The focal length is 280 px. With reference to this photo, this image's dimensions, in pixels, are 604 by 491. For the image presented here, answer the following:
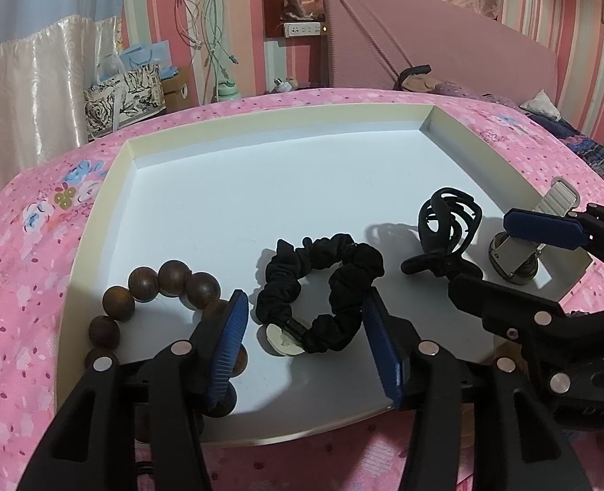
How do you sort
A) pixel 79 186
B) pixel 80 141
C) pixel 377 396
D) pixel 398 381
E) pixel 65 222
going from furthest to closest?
pixel 80 141 > pixel 79 186 > pixel 65 222 > pixel 377 396 > pixel 398 381

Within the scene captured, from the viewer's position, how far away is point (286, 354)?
0.395ft

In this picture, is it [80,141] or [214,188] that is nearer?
[214,188]

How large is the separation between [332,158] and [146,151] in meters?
0.173

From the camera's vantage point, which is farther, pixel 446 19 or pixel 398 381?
pixel 446 19

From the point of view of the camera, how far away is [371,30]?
80.0 centimetres

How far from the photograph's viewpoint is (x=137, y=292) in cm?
12.9

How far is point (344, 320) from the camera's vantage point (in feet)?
0.378

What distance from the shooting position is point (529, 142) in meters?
0.271

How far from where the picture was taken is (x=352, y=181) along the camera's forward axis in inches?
8.31

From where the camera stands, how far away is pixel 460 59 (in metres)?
0.938

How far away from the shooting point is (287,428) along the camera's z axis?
0.326 feet

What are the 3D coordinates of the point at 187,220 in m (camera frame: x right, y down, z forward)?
(-0.081, -0.017, 0.182)

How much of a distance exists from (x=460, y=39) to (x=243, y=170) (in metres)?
1.384

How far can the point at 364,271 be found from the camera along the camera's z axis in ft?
0.397

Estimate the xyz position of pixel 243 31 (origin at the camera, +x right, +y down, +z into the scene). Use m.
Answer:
(-0.221, -0.794, 0.787)

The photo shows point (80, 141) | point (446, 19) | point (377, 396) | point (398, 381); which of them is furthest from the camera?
point (446, 19)

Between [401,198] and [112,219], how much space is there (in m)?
0.217

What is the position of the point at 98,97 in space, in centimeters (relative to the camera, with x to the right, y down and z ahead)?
(-49.9, -34.9, 46.2)

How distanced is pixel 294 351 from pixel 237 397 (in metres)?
0.034

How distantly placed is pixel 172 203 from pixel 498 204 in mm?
270

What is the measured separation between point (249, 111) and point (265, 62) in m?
0.836

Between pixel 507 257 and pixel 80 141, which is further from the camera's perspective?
pixel 80 141
